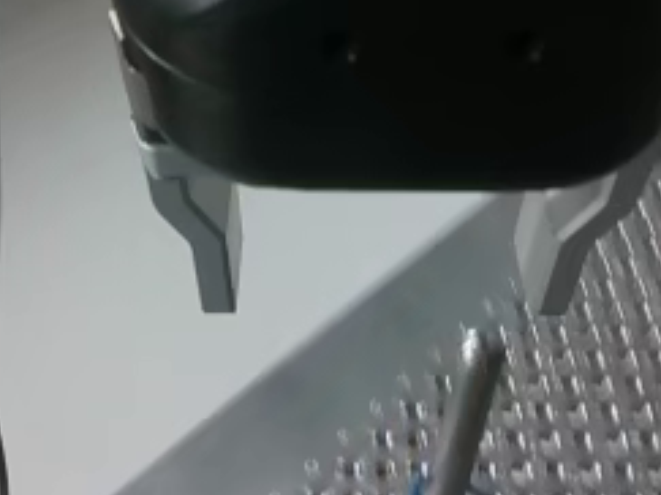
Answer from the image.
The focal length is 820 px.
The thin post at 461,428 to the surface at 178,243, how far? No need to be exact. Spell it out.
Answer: twenty-five centimetres
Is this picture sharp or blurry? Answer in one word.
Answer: Blurry
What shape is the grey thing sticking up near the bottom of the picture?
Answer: A thin, straight rod
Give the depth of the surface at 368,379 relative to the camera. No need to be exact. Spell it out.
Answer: thirty-seven centimetres
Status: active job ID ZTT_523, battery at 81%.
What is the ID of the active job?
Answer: ZTT_523
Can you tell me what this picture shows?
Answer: A black gripper with two grey fingers is held above a metallic surface covered in rows of small bumps or holes, with a thin grey rod sticking up and a plain pale surface to the left.
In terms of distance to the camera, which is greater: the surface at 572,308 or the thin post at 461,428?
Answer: the surface at 572,308
